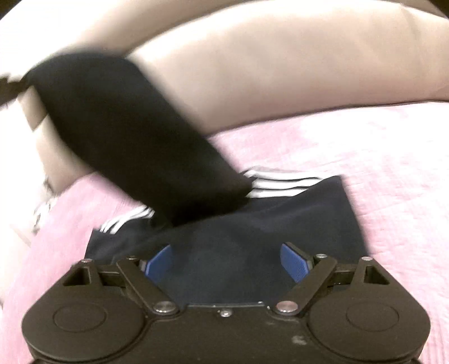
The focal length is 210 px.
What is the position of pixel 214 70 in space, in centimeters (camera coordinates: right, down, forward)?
(-3.3, -30.2, 44.8)

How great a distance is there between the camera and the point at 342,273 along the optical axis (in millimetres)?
79

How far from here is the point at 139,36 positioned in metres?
0.448

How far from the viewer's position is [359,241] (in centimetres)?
18.6

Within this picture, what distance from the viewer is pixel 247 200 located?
0.306 metres

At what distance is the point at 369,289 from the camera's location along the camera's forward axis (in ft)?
0.182

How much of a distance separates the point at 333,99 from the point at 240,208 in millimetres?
395

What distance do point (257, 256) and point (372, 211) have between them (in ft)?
0.531

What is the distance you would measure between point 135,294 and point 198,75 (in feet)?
1.689

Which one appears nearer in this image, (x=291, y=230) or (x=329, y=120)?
(x=291, y=230)

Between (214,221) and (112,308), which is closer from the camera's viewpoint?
(112,308)

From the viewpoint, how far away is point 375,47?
0.350m

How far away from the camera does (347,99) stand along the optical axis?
43.6 cm

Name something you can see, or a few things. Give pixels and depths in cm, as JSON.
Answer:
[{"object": "pink bedspread", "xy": [378, 167], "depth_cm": 26.8}, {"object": "navy hoodie", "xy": [253, 224], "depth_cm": 25.3}]

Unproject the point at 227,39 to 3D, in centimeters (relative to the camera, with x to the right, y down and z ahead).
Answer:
(0.1, -37.8, 40.8)

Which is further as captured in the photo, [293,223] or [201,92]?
[201,92]

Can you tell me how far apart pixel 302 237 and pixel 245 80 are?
15.81 inches

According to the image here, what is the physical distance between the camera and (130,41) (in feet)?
1.495
